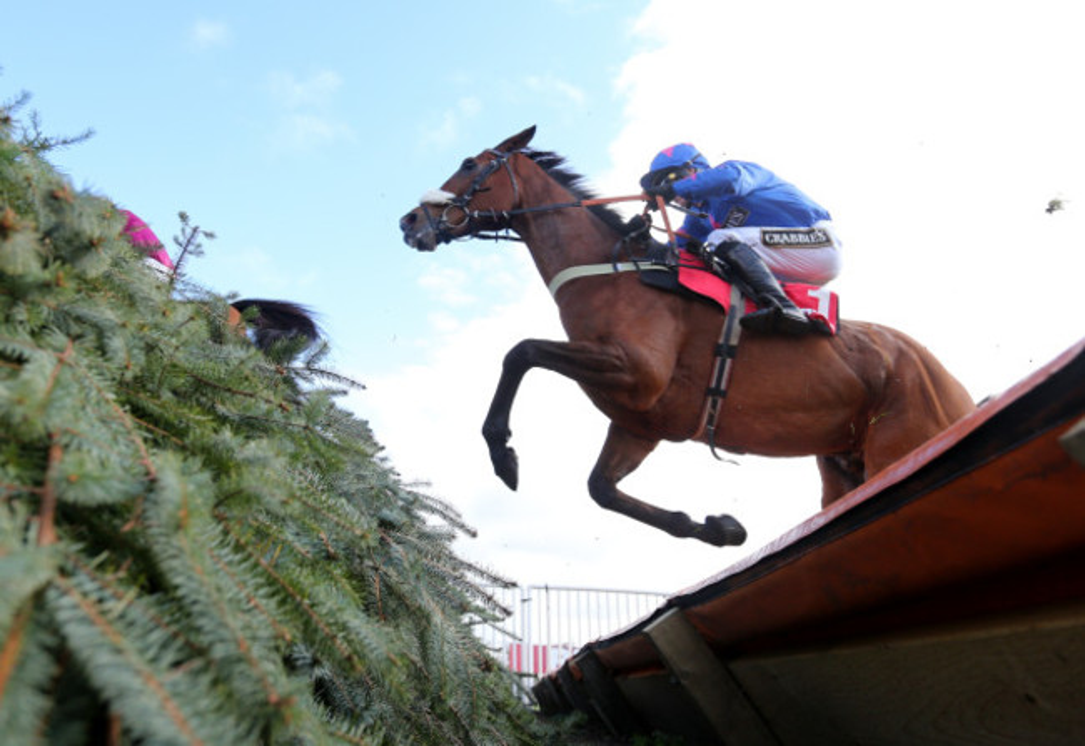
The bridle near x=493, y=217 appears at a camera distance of 3.7 m.
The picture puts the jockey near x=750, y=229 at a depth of 3.5 m.
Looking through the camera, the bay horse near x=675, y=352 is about 3.2 m away.
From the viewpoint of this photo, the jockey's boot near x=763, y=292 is 3.2 m away.
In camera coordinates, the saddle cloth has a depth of 3.2 m.
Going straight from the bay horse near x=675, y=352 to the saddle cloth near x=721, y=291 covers 0.3 m.
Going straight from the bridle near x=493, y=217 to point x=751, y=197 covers 1.0 m.
